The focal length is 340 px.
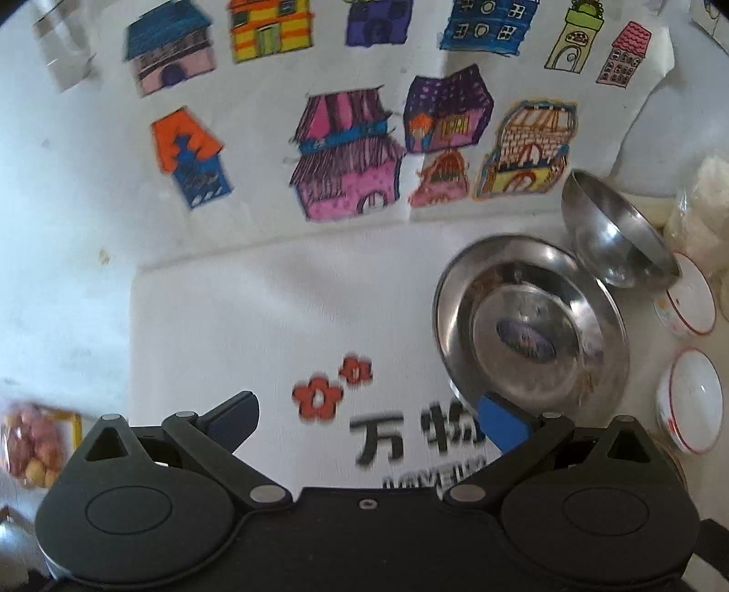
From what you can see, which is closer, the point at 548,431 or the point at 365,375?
the point at 548,431

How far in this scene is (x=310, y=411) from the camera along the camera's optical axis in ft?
0.697

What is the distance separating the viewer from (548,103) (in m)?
0.183

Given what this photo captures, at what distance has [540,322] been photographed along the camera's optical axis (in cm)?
23.9

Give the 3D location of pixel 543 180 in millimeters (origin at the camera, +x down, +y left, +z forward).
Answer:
(-115, -153, 250)

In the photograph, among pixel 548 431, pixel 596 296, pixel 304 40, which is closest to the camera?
pixel 548 431

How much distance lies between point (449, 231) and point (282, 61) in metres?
0.188

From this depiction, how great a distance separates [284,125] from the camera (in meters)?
0.178

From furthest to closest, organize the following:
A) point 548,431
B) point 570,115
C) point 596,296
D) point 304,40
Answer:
point 596,296 → point 570,115 → point 304,40 → point 548,431

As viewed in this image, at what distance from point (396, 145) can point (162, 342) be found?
0.739 feet

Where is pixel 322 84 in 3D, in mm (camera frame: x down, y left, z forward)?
(-127, 25, 158)

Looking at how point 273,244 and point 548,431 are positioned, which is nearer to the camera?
point 548,431

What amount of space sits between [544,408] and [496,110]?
209mm

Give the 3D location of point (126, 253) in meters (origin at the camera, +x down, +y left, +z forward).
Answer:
(-0.051, 0.207, 0.237)

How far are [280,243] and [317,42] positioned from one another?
0.539 ft

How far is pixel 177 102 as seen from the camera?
141 mm

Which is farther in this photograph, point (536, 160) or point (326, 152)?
point (536, 160)

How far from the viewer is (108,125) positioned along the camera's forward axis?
13.4 cm

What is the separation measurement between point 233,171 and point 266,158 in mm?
25

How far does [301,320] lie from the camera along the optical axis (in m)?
0.239

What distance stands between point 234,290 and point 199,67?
166 mm

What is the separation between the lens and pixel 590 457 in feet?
0.210

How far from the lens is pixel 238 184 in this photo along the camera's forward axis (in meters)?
0.212
